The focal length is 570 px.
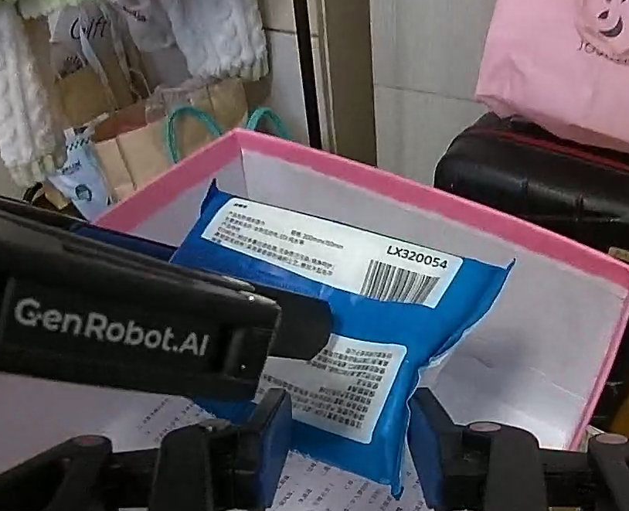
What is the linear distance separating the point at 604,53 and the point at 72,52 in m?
1.244

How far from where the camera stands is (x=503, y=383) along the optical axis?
0.259m

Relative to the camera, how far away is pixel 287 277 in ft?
0.617

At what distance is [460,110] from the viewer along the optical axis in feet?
2.972

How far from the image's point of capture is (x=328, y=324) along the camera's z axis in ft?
0.500

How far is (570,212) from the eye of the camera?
655 mm

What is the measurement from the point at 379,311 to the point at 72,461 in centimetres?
10.0

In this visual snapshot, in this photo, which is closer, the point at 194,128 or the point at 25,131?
the point at 25,131

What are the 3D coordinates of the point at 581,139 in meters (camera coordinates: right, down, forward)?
(0.339, -0.151, 0.672)

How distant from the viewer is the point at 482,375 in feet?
0.868

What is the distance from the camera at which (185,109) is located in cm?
105.8

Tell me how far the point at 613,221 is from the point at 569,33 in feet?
0.784

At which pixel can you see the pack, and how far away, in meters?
[355, 311], 0.165 meters

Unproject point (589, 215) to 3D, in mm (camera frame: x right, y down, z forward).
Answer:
(332, -51, 642)

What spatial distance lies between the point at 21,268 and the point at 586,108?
698 mm

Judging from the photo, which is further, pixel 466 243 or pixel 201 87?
pixel 201 87

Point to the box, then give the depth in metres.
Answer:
(617,327), 0.182 metres

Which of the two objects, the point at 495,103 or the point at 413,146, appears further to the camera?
the point at 413,146

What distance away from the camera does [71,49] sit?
1327 mm
